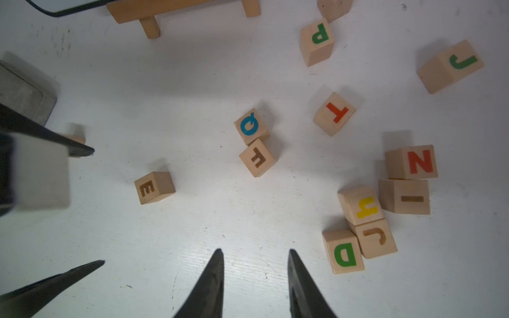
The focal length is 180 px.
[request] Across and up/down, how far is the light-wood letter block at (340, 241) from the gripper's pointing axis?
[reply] Right: 8.1 cm, down: 5.8 cm.
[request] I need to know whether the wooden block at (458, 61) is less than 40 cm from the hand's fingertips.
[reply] Yes.
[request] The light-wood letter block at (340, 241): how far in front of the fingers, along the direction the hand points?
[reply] 6.0 cm.
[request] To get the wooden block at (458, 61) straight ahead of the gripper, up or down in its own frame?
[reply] Up.
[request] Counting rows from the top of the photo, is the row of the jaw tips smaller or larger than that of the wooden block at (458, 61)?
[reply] Larger.
